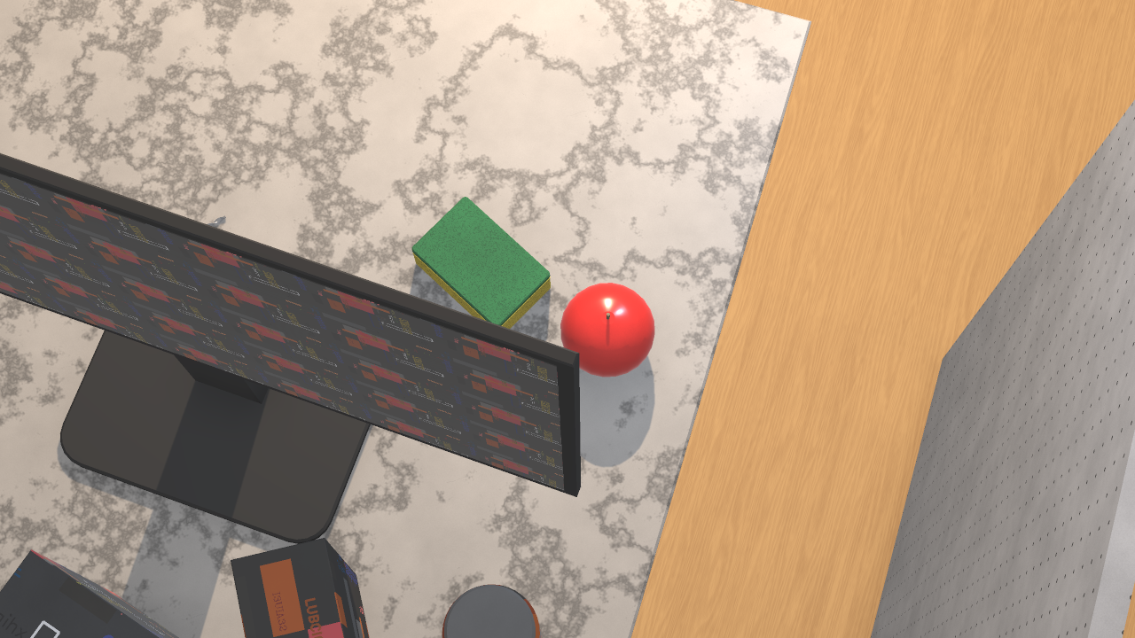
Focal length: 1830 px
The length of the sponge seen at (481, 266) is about 0.10 m.
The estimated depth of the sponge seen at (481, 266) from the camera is 1.40 m.
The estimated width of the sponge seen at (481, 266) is 0.06 m.
